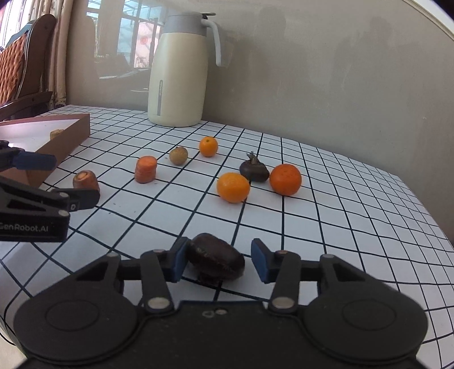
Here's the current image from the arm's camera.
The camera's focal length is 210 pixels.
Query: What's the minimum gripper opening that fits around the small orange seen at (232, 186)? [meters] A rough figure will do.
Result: Around 0.04 meters across.
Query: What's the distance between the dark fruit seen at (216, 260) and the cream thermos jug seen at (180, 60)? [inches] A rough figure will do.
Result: My estimate is 16 inches.
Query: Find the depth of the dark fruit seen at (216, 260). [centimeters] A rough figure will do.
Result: 12 centimeters, roughly.
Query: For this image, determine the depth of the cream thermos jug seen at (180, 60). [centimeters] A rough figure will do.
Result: 37 centimeters from the camera.
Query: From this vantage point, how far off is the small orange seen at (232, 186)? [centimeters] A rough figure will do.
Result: It's 23 centimeters away.
